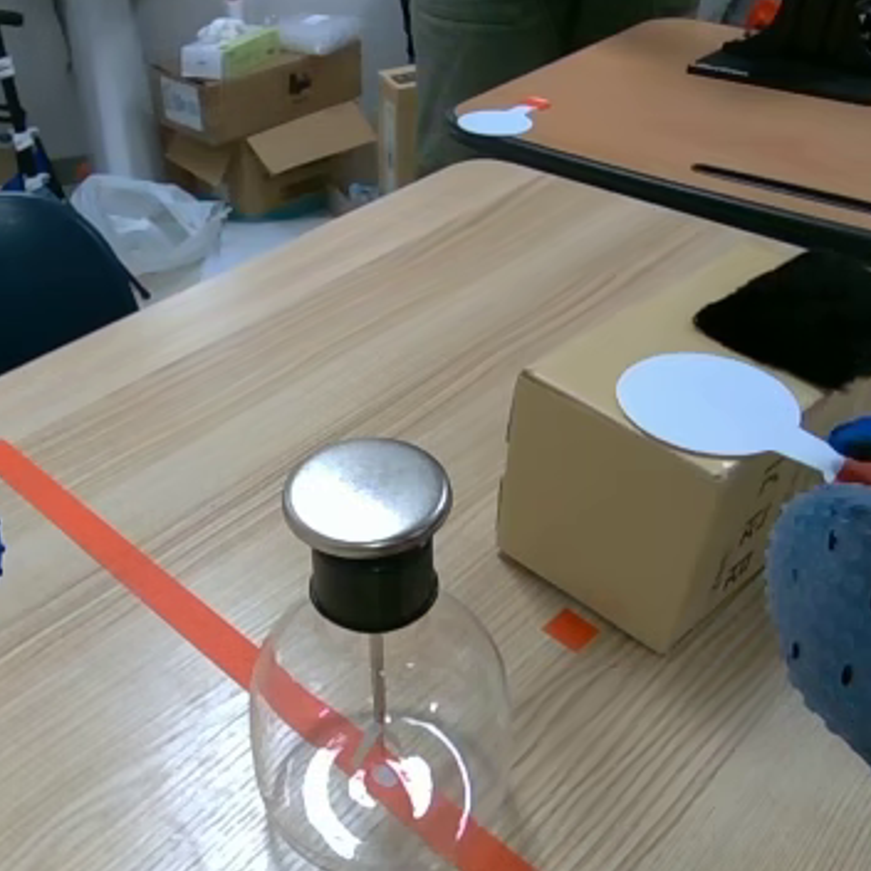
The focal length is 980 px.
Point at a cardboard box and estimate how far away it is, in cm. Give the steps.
Position in the image: (236, 110)
Edges: (156, 110), (360, 84)
Size in pixels = √((360 − 156)² + (110 − 84)²) = 206 px
True size ≈ 48.5 cm
Distance = focal length × true size ÷ size in pixels = 980 × 48.5 ÷ 206 = 230.7 cm
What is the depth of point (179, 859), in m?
0.361
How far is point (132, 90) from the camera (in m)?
2.264
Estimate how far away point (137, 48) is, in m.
2.250
